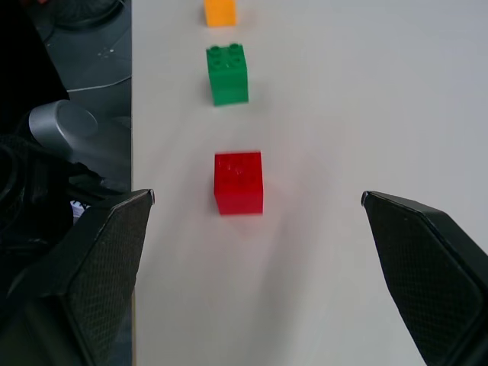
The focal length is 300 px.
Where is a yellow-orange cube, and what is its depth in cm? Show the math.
Position in the image: (221, 13)
Opposite edges: (205, 13), (235, 13)
Span in the image = 235 - 205 = 30 px
Actual span ≈ 3.1 cm
Depth = focal length · actual span / span in the image = 300 · 3.1 / 30 = 31.0 cm
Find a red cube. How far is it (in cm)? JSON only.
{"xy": [238, 179], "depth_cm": 18.8}
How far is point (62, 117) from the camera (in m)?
0.398
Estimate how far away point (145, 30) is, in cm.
32.8
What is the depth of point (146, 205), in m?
0.096
